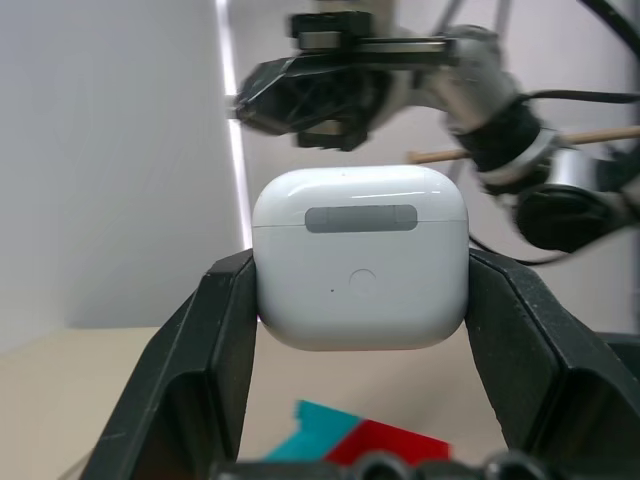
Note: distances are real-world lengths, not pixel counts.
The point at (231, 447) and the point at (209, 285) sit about 3.0 centimetres from each other.
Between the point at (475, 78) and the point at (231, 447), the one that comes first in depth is the point at (231, 447).
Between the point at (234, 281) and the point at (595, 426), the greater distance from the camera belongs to the point at (234, 281).
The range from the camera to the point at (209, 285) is 7.9 centimetres.
